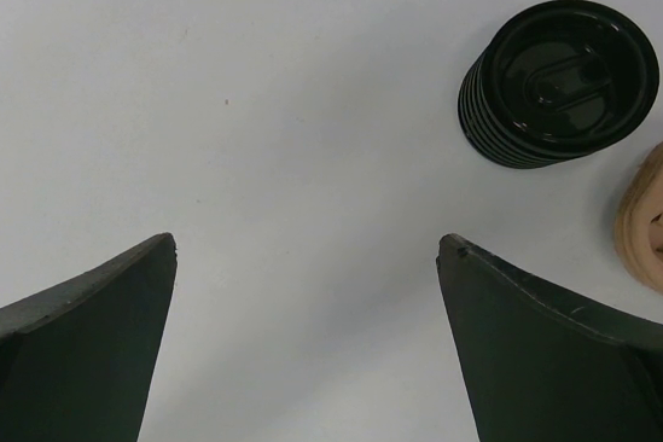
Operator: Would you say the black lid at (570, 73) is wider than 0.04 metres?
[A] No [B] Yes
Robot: B
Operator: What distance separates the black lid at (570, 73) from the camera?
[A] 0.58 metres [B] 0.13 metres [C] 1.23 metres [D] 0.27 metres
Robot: D
